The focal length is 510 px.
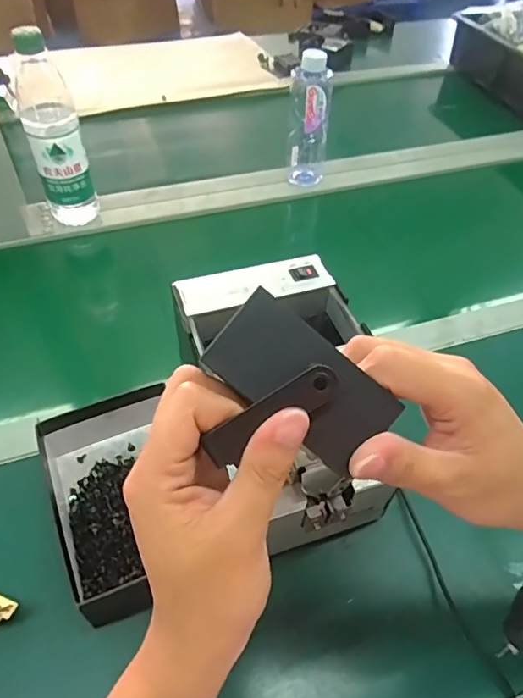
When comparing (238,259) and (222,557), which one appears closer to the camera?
(222,557)

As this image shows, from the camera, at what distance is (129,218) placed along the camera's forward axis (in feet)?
2.394

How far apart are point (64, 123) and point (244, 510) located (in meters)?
0.597

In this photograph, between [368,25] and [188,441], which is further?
[368,25]

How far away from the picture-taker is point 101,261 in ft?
2.494

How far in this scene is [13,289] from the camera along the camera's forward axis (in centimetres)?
83.8

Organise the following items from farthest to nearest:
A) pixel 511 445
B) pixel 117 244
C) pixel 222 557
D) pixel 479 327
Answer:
pixel 117 244 → pixel 479 327 → pixel 511 445 → pixel 222 557

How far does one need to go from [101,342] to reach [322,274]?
1.975 ft

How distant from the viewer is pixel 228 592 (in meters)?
0.192

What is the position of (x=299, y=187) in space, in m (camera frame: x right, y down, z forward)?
(0.059, -0.250, 0.796)

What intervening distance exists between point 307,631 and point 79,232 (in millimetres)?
578

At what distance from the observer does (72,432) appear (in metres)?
0.473

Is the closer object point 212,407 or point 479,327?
point 212,407

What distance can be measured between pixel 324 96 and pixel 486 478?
2.042 ft

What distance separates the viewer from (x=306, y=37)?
1.184 m

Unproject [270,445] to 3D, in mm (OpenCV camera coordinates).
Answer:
(3, 37, 191)

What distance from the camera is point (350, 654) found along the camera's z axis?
1.171 feet

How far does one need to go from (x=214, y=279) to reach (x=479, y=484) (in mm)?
251

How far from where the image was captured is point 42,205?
28.60 inches

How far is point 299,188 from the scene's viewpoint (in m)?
0.795

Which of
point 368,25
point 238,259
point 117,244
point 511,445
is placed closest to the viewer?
point 511,445

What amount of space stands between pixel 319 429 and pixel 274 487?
0.034 metres

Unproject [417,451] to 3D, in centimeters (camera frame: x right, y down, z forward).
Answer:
(6.6, 4.3, 21.4)
